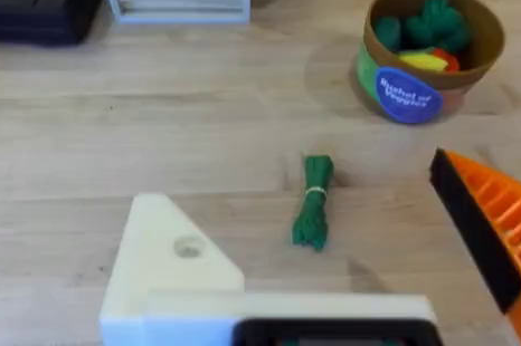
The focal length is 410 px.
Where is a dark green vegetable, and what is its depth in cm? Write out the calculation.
Pixel: (313, 201)
Opposite edges: (309, 246), (315, 155)
Apparent size = √((315 − 309)² + (246 − 155)²) = 91 px
True size ≈ 9.3 cm
Depth = focal length × true size ÷ apparent size = 410 × 9.3 ÷ 91 = 41.9 cm
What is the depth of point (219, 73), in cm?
51.0
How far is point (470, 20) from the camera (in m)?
0.446
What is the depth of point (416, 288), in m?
0.372
